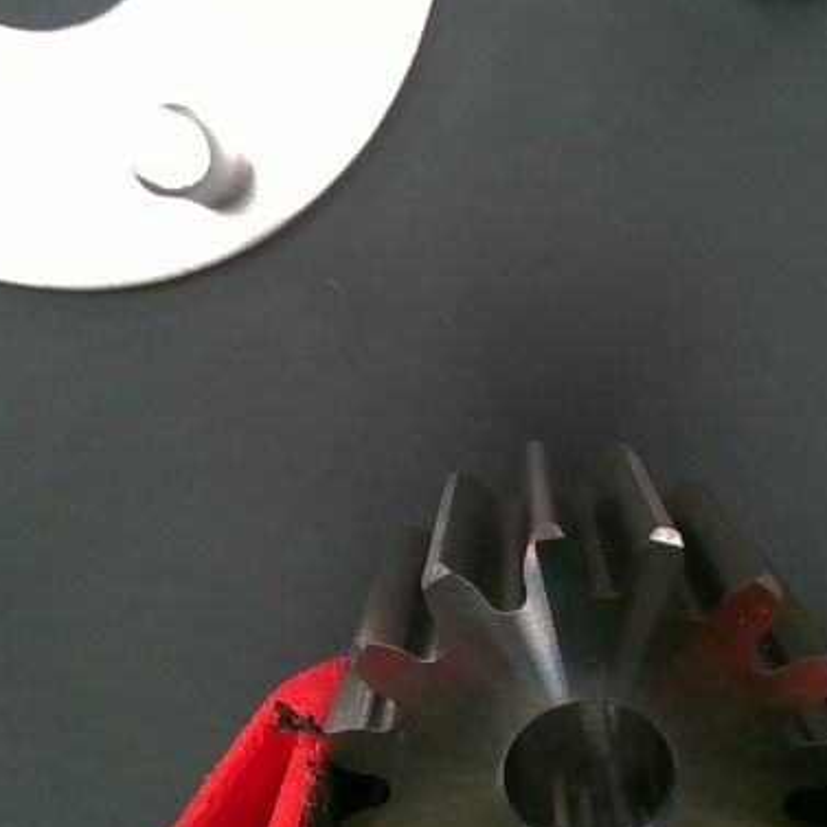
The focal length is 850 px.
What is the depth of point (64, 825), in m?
0.190
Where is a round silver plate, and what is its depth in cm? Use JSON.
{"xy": [119, 150], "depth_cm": 14.5}
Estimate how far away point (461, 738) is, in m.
0.076
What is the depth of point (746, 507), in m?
0.179
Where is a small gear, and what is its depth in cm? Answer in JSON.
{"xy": [586, 689], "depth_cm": 7.4}
